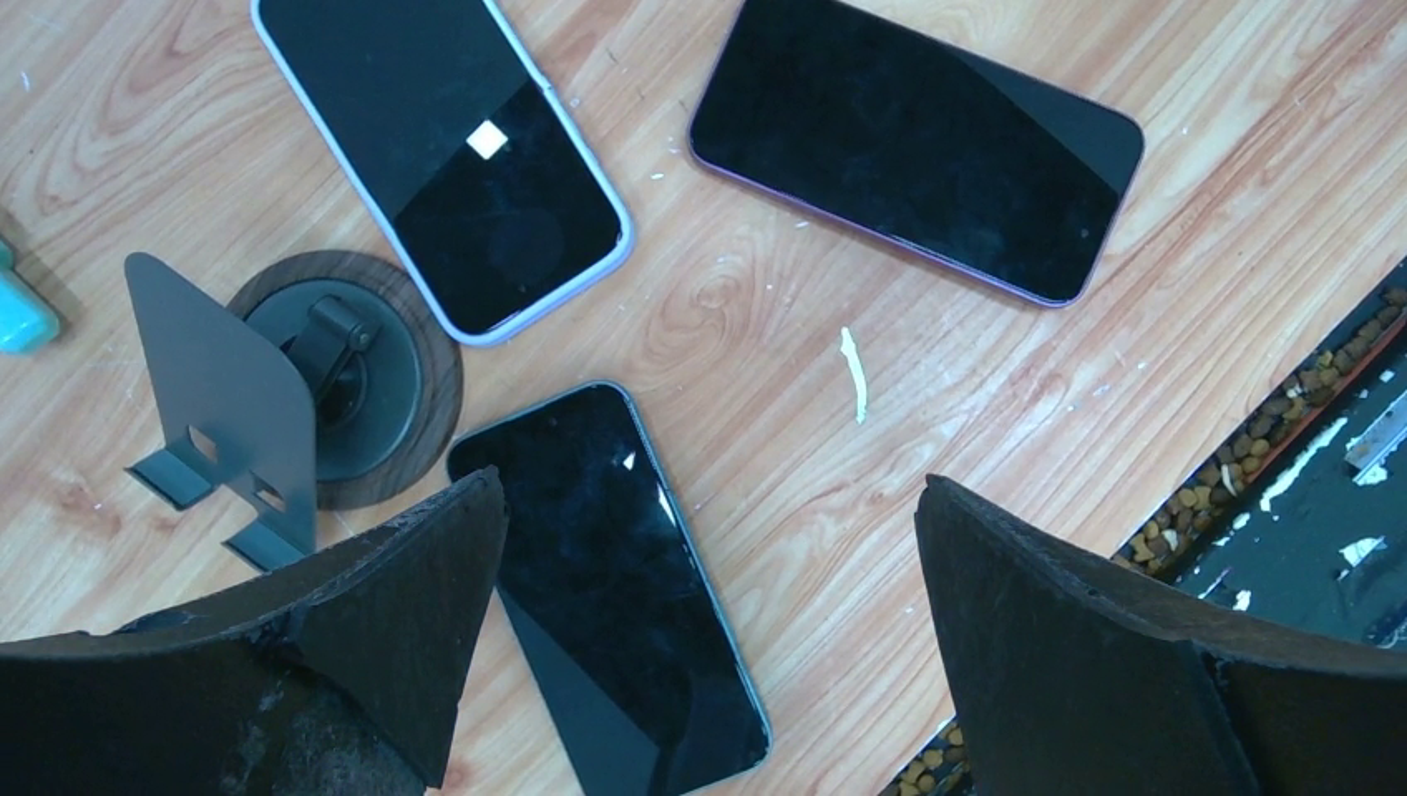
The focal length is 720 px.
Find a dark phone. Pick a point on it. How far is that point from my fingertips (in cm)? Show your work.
Where the fingertips would meet: pixel (709, 489), depth ≈ 14.9 cm
Dark phone: pixel (891, 131), depth ≈ 24.5 cm
Forward = object depth − fingertip depth = 24.5 − 14.9 = 9.6 cm
Right of the fingertips ≈ 6.1 cm
Down from the fingertips ≈ -11.1 cm
Total distance = √(forward² + right² + down²) = √(9.6² + 6.1² + (-11.1)²) = 15.9 cm
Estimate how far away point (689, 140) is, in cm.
24.9
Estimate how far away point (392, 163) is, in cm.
24.8
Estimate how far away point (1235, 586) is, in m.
0.250
